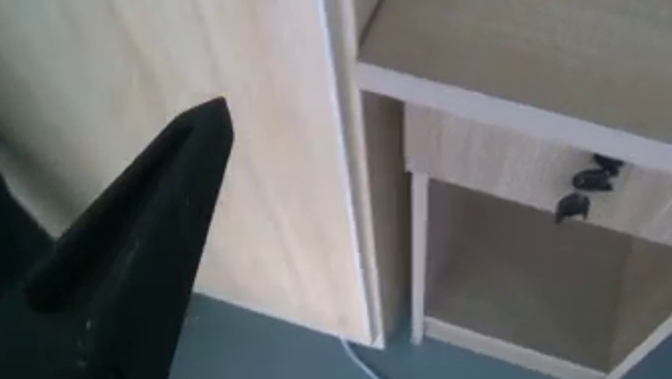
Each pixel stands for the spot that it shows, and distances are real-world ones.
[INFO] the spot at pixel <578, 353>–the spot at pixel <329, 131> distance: 22.1 inches
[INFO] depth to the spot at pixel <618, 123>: 14.5 inches
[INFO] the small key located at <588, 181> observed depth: 16.5 inches
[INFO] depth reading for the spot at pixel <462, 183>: 20.0 inches
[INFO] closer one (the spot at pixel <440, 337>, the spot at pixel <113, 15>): the spot at pixel <113, 15>
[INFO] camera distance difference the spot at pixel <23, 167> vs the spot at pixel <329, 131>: 11.8 inches
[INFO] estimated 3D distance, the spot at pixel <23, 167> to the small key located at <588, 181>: 24.4 inches
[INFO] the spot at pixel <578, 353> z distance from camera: 33.3 inches
